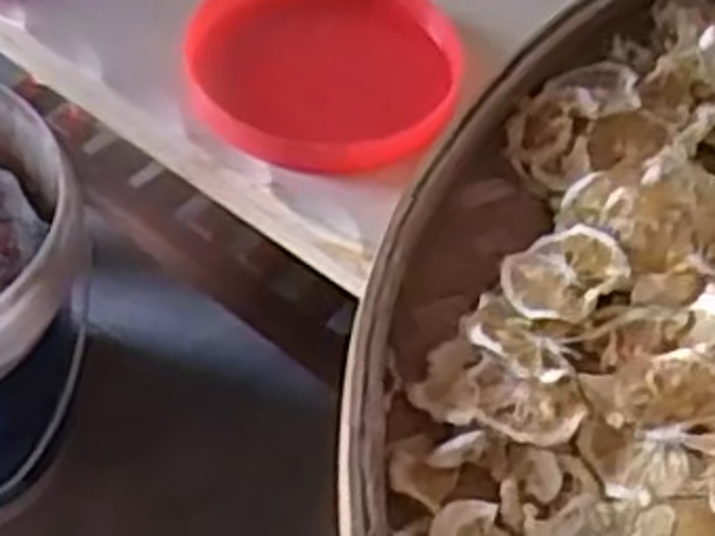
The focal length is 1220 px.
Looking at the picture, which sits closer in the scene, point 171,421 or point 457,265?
point 457,265

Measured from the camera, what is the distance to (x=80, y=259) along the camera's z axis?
2.741ft

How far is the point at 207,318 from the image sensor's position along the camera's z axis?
1108mm

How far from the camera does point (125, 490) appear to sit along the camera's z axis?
963mm

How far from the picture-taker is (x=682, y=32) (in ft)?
1.928

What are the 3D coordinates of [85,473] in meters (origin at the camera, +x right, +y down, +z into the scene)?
(-0.219, 0.165, 0.968)

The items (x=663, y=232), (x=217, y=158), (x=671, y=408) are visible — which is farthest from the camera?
(x=217, y=158)

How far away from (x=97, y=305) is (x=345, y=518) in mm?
735

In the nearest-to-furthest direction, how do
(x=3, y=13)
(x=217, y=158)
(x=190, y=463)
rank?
(x=217, y=158) < (x=3, y=13) < (x=190, y=463)

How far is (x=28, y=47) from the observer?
1.983ft

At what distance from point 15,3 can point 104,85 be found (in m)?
0.073

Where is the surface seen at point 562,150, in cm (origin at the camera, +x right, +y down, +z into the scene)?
(8.9, -5.1, 53.5)

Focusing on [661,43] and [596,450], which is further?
[661,43]

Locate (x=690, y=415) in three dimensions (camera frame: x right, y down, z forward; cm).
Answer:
(11.9, 5.3, 43.9)

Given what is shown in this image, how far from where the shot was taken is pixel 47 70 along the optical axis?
605 mm

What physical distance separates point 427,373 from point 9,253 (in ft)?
1.403

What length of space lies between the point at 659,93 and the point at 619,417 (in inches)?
7.57

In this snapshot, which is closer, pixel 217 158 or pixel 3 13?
pixel 217 158

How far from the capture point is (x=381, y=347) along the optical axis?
1.467 feet

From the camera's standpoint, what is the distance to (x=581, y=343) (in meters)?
0.475

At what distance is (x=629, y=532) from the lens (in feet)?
1.359

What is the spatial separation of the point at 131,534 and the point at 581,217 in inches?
22.50

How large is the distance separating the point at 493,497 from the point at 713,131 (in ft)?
0.690
